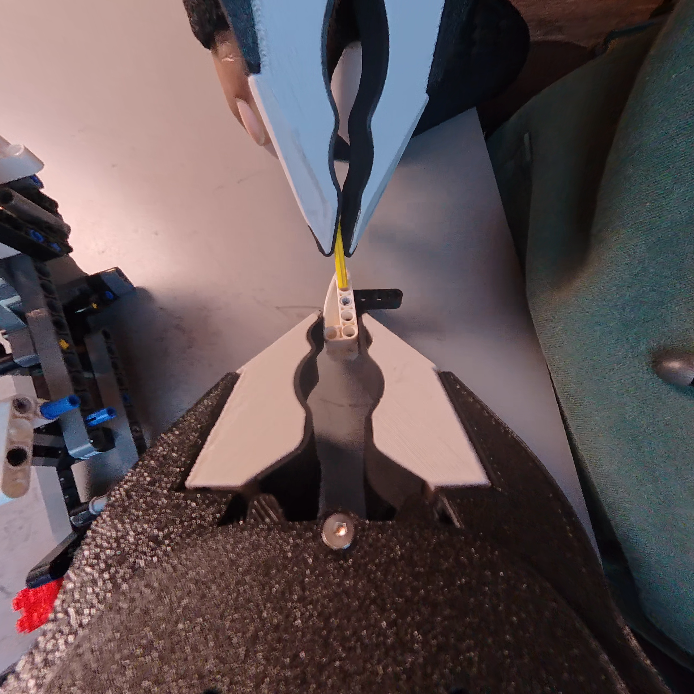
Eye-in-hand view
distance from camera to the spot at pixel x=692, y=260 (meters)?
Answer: 0.110 m.
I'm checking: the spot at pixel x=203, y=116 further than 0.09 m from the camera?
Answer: Yes.
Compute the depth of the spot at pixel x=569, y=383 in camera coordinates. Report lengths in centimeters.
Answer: 12.4 cm.
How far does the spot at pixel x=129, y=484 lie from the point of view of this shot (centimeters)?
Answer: 6.3 cm.
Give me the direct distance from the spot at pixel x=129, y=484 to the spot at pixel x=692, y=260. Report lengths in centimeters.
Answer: 19.4 cm.
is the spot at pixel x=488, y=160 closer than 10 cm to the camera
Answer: No.
